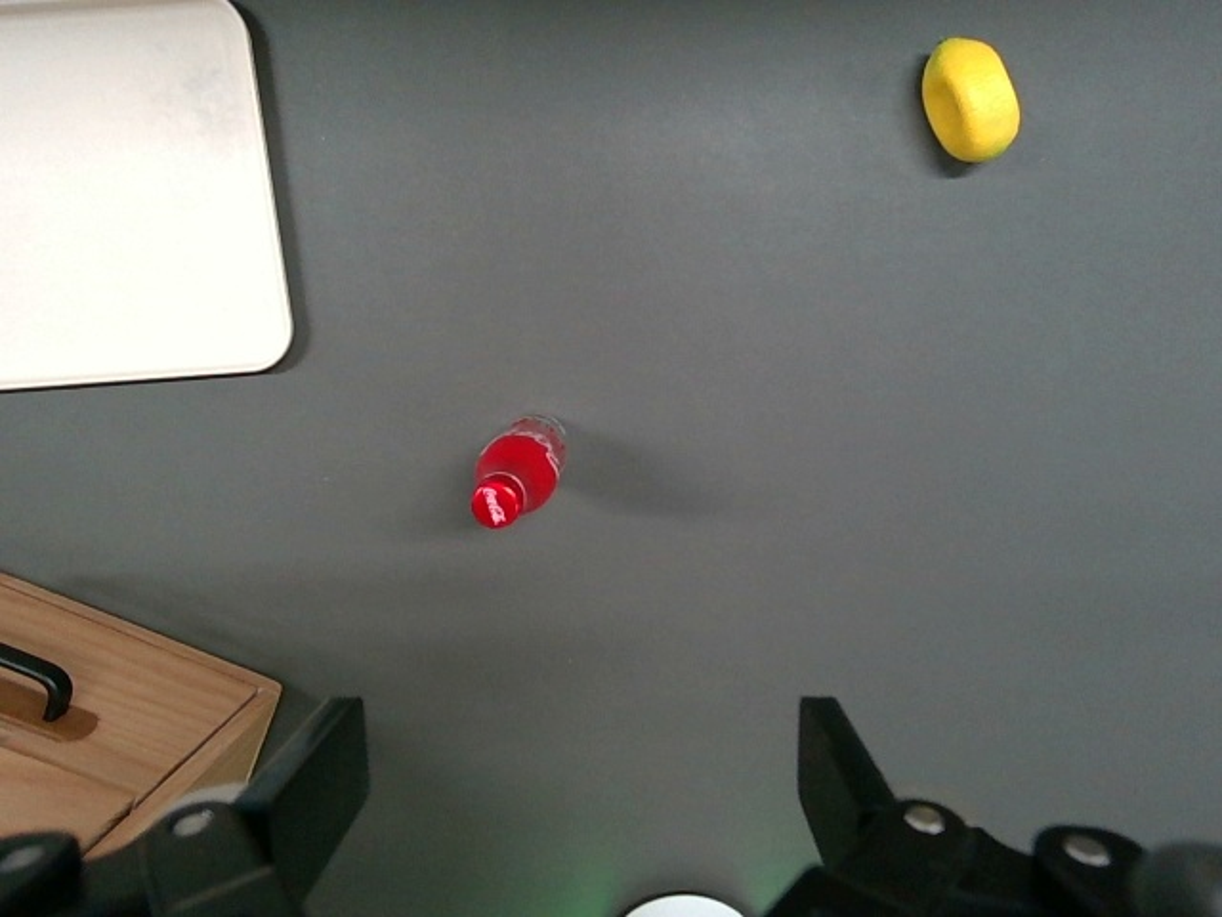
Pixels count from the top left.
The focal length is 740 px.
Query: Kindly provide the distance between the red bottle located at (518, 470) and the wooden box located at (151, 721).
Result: 34.5 cm.
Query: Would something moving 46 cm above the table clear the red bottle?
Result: Yes.
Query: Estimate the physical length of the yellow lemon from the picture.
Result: 8.4 cm.
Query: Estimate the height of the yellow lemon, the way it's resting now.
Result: 5.0 cm.
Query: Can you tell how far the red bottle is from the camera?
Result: 43.0 cm.
